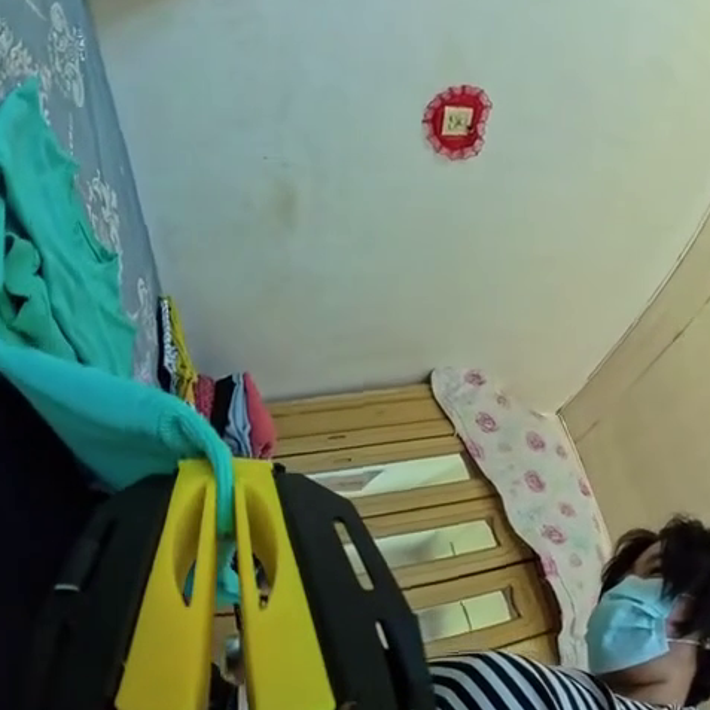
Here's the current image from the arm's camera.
From the camera, how far is the spot at (288, 188)? I need it in meters. Leave out the unit. Answer: 1.73
depth from camera for the spot at (151, 328)
I need it in meters. Leave out the unit. Answer: 1.46
Do you think the spot at (475, 561) or the spot at (148, 215) is closer to the camera? Answer: spot at (148, 215)
Does the camera see the spot at (602, 512) from a shorter distance than the spot at (399, 276)? Answer: no
what is distance of the spot at (218, 182) to the camera
I need it in meters. Leave out the unit. Answer: 1.61
